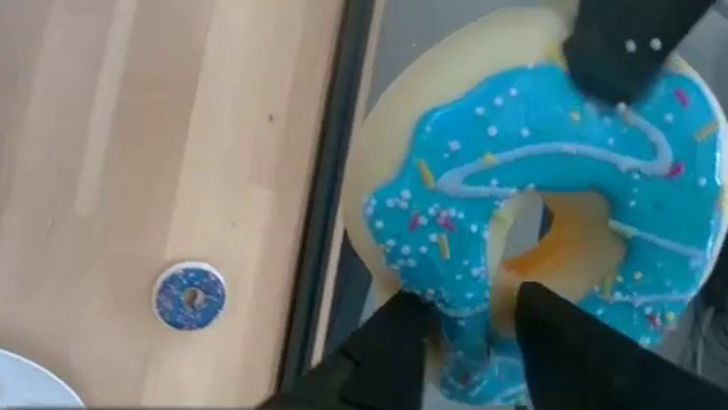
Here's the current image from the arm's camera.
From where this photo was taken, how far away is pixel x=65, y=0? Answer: Approx. 341 mm.
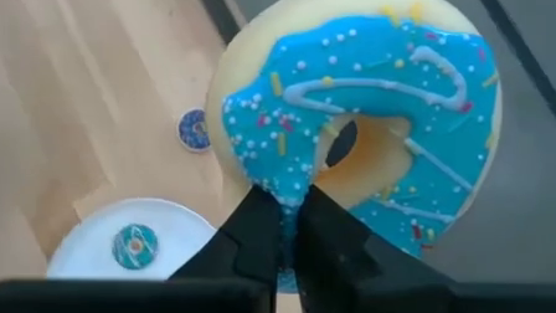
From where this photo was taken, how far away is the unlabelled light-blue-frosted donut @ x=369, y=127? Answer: Approx. 105 mm.
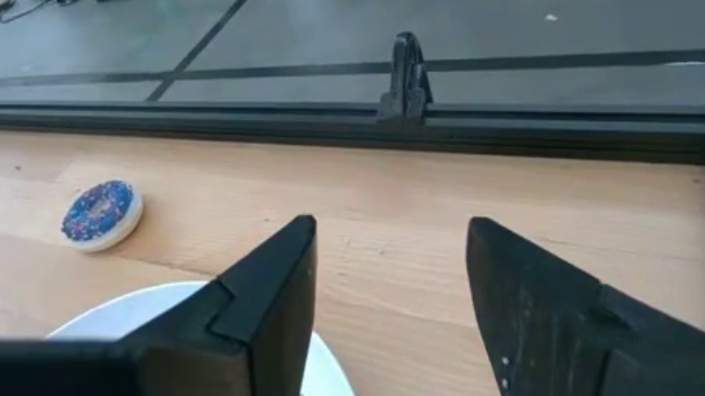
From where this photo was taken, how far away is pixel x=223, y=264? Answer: Approx. 273 mm.
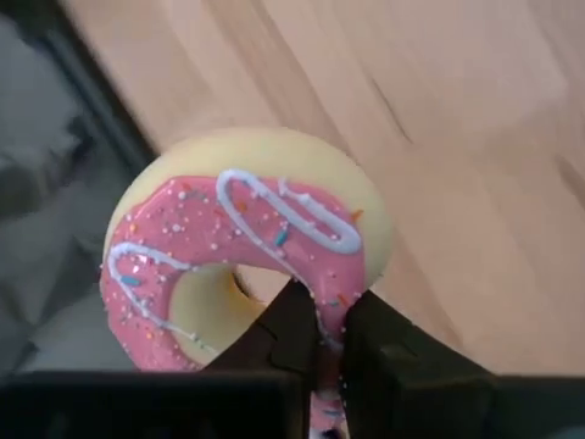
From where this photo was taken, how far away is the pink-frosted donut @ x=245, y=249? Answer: Approx. 85 mm.
